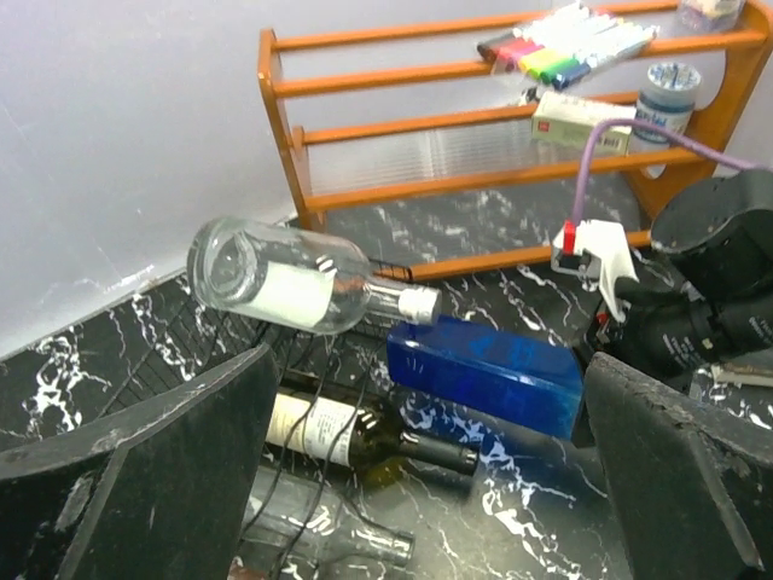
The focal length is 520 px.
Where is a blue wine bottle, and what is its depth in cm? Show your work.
Pixel: (495, 371)
Opposite edges: (473, 407), (496, 330)
Size in the image = √((496 - 473)² + (407 - 330)²) = 80 px
True size ≈ 7.3 cm
Distance from the camera = focal length · true size / size in the image = 520 · 7.3 / 80 = 47.5 cm
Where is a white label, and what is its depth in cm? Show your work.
Pixel: (332, 416)
Opposite edges: (306, 454), (320, 397)
Size in the image = √((320 - 306)² + (454 - 397)²) = 59 px
True size ≈ 5.5 cm
Distance from the camera = focal length · true size / size in the image = 520 · 5.5 / 59 = 48.5 cm
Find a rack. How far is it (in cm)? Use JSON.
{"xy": [748, 42], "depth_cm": 49.5}
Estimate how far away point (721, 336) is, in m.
0.339
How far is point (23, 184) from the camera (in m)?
0.566
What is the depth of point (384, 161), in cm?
62.7
